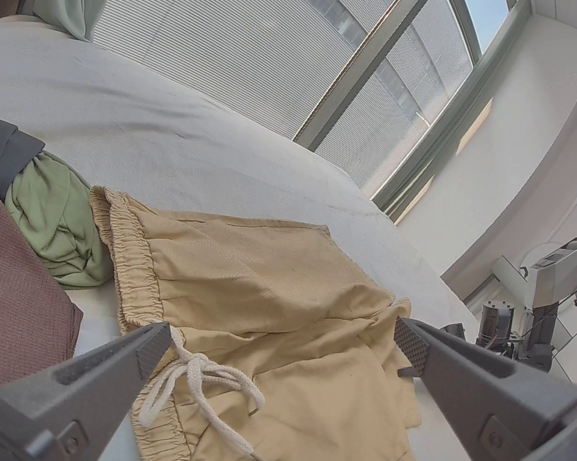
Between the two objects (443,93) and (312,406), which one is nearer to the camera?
(312,406)

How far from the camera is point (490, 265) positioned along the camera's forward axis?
1.980 metres

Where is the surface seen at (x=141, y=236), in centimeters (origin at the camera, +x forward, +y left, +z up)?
(18.2, 12.3, -0.7)

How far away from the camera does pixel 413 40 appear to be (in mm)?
1170

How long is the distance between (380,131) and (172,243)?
182.1cm

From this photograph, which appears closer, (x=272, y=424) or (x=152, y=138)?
(x=272, y=424)

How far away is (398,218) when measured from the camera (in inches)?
81.94

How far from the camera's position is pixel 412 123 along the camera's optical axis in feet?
5.749

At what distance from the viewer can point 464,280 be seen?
2.158 m

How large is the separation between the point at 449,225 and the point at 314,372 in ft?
6.574

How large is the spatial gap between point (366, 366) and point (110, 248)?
0.317 m

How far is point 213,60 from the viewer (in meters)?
0.918

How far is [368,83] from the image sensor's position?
1.292 metres

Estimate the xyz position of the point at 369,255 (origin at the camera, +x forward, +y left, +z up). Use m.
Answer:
(0.640, -0.218, -0.070)

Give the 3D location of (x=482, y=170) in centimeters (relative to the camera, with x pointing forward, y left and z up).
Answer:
(157.9, -155.3, 43.6)

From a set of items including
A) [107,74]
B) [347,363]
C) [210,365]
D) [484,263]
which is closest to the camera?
[210,365]

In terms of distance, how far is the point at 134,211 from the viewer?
19.7 centimetres

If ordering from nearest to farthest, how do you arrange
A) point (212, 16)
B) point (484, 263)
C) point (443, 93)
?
1. point (212, 16)
2. point (443, 93)
3. point (484, 263)

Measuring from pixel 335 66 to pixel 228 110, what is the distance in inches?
29.05

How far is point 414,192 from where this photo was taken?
6.399 feet

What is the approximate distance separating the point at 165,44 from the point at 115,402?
3.947ft

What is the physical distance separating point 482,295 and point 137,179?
280.7 cm

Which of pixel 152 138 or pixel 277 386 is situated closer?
pixel 277 386
